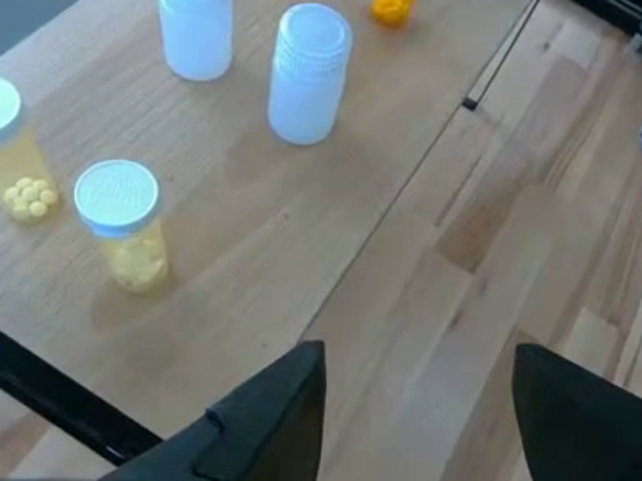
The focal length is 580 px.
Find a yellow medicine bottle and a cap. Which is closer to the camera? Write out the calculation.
Yellow medicine bottle: at (116, 187), depth: about 19.1 cm
Cap: at (313, 41), depth: about 24.1 cm
Comparison: 19.1 < 24.1
Closer: yellow medicine bottle
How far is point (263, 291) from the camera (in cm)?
25.1
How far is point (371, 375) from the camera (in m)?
0.400
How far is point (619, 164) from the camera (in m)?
0.542
